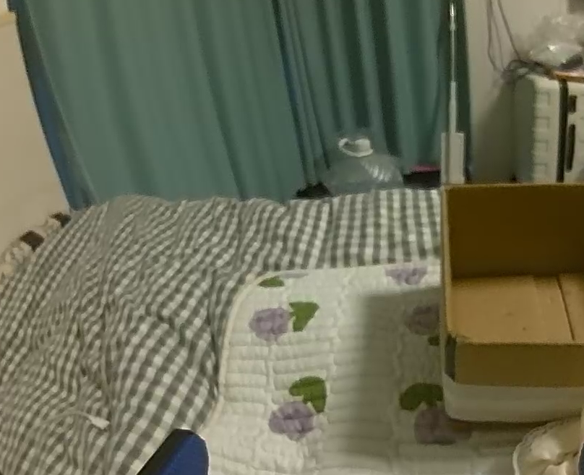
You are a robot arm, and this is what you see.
### Work out how far the floral quilt located at (353, 474) is from the grey checked bedcover located at (93, 301). Give it in centimeters. No need to be exact.
about 47 cm

### How far does the grey checked bedcover located at (93, 301) lie from the point of view of this shot? Give it in centimeters. No need to be exact.
about 61 cm

### Estimate how far from the lens the surface at (212, 150) is. Give it in centimeters. No need to be exact.
about 163 cm

### does the surface at (273, 344) exceed 60 cm in distance from the camera
no

